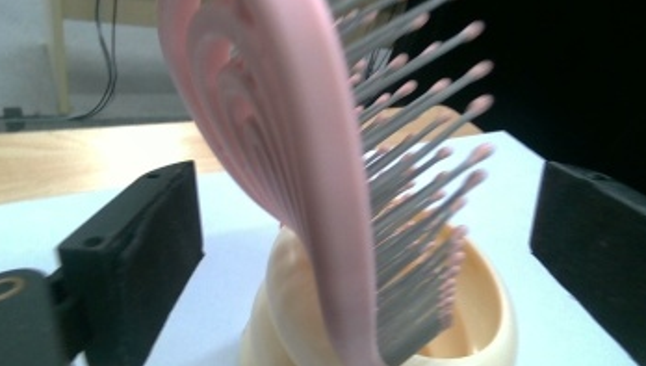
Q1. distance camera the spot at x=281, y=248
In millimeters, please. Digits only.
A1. 154

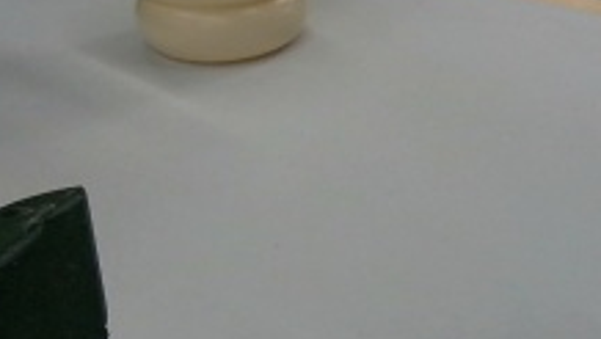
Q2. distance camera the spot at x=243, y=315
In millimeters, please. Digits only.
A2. 191

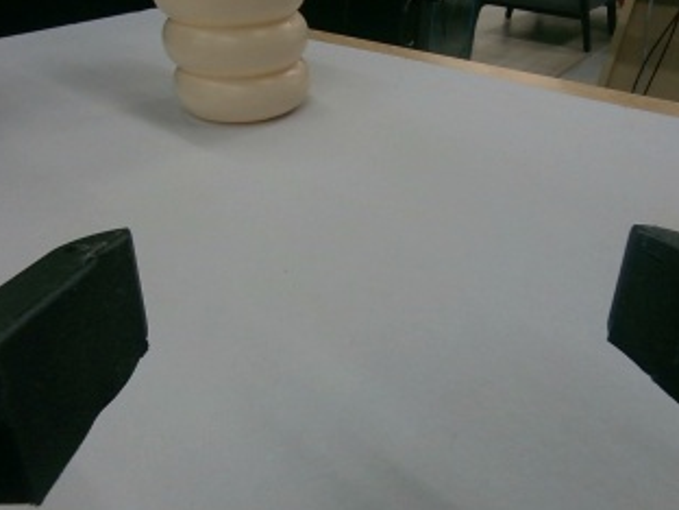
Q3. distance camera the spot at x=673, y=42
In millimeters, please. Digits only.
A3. 1213

